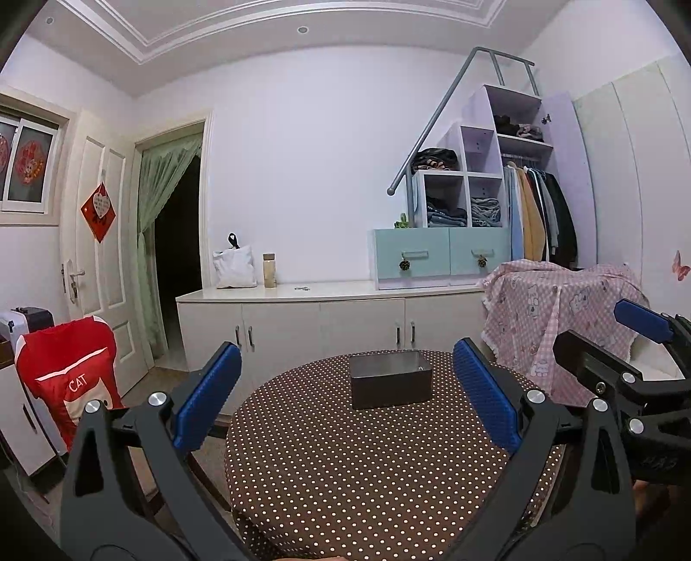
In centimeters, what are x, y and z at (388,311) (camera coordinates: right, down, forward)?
(18.2, 19.7, 116.9)

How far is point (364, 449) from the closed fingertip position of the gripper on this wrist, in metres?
0.28

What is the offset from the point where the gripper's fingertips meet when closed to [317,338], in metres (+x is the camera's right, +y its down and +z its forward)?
(-0.134, 0.289, 1.048)

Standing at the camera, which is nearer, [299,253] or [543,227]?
[543,227]

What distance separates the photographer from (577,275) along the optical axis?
34.09 inches

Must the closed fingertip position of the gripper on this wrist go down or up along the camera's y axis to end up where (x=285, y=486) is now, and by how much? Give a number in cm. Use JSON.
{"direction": "down", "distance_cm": 22.9}

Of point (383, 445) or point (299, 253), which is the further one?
point (299, 253)

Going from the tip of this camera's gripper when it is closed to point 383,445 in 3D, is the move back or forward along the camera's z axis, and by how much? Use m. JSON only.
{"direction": "forward", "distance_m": 0.185}

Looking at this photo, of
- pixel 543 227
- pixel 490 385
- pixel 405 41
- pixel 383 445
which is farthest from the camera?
pixel 405 41

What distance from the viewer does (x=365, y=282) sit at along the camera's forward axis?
1519 mm

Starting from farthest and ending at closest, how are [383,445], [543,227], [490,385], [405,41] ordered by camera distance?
[405,41] → [543,227] → [383,445] → [490,385]

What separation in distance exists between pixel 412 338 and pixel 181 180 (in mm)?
2094

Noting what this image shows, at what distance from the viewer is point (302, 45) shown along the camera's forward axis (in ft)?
5.04

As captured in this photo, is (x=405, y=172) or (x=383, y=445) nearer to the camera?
(x=383, y=445)

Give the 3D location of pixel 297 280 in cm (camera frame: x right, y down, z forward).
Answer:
(-30.1, 7.9, 162.6)

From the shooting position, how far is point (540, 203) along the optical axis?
116.0 centimetres

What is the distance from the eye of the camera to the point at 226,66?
156.2cm

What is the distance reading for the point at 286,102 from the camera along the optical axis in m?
1.57

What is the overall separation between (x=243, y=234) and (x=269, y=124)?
0.77m

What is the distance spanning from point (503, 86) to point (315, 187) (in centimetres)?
139.9

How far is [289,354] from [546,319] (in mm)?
1101

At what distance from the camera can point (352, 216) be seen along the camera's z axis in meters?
1.60

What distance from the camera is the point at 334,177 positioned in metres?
1.59

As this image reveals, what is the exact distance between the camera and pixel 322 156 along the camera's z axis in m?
1.59

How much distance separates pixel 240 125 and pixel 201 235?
0.82 metres

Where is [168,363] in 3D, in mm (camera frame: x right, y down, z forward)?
(-1616, 870, 1923)

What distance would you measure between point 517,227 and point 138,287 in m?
2.74
